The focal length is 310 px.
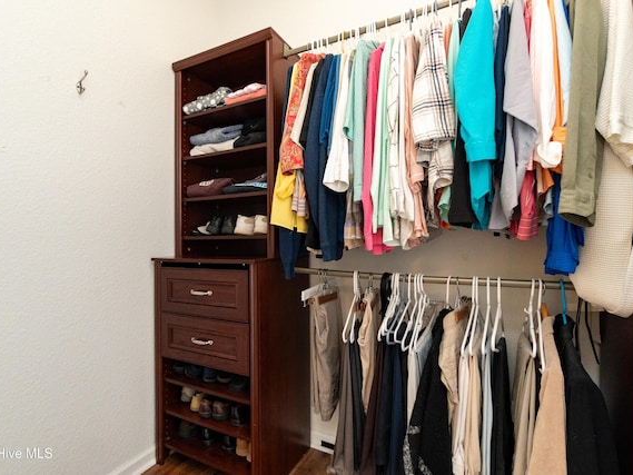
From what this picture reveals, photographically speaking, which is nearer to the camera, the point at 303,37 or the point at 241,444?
the point at 241,444

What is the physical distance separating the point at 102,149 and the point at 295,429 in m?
1.53

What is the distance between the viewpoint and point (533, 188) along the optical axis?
87cm

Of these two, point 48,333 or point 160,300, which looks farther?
point 160,300

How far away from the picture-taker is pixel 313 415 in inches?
64.0

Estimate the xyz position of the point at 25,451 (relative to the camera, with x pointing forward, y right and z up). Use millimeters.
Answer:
(1038, -1015, -743)

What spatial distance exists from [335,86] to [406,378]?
42.9 inches

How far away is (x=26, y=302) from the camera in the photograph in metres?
1.05

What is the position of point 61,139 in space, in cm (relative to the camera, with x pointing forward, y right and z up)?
(114, -97, 37)

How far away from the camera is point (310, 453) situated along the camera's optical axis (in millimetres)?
1561

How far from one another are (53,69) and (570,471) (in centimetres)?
204

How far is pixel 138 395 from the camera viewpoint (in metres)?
1.40

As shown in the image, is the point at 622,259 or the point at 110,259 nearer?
the point at 622,259

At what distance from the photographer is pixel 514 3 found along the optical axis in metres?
0.89

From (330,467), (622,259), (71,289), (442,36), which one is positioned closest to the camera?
(622,259)

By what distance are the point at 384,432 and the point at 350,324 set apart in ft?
1.27

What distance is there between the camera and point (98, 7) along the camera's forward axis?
1.25m

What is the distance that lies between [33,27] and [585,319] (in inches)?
86.7

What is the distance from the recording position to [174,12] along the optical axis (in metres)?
1.59

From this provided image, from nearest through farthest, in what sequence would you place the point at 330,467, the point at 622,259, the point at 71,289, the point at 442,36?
the point at 622,259 → the point at 442,36 → the point at 71,289 → the point at 330,467

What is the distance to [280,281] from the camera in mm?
1383

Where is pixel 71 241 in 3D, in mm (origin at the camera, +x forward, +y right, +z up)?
(1166, -952, -18)

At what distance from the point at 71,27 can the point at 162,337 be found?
1.34 m
